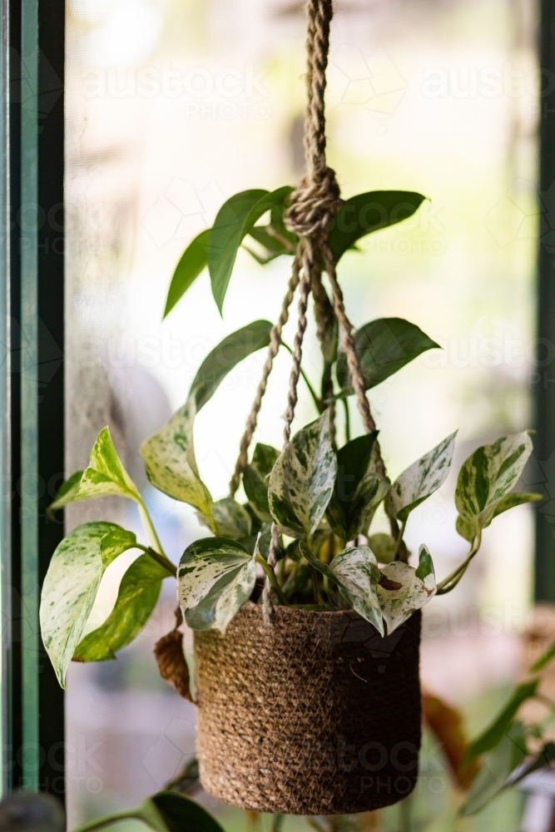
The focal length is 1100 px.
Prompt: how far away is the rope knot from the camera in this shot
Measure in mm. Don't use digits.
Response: seven hundred fifty-five millimetres

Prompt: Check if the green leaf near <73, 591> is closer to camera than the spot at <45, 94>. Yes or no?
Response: yes

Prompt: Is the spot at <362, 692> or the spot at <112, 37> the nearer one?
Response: the spot at <362, 692>

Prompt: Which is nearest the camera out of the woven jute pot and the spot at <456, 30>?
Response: the woven jute pot

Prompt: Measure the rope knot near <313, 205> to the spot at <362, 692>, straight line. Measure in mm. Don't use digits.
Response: three hundred twenty-seven millimetres

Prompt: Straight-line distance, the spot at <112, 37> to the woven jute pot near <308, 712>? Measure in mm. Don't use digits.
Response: five hundred eighty-nine millimetres

